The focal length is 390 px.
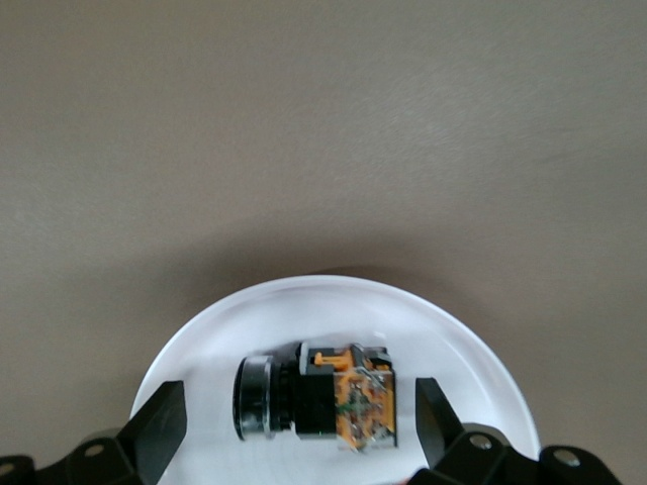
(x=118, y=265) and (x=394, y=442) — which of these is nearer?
(x=394, y=442)

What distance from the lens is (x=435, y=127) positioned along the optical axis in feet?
0.56

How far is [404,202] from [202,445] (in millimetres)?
151

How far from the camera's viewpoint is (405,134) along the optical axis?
0.17 meters

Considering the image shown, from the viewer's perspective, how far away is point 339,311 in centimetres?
17.3

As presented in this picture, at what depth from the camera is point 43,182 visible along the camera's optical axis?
0.19 metres

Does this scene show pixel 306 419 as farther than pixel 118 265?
No

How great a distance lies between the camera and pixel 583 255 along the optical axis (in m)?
0.17

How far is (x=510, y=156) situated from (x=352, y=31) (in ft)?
0.29

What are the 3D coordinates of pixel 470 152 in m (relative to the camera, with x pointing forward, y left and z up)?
(0.172, -0.064, 0.041)

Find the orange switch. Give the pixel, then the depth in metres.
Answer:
(315, 395), 0.158 metres

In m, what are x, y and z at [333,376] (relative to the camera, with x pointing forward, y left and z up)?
(0.158, -0.003, -0.054)

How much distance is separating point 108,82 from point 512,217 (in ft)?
0.64

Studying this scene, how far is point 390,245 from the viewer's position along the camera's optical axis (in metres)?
0.18

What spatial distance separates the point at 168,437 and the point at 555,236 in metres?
0.18

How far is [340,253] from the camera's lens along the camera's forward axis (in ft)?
0.60

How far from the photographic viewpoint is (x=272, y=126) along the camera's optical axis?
0.18 metres
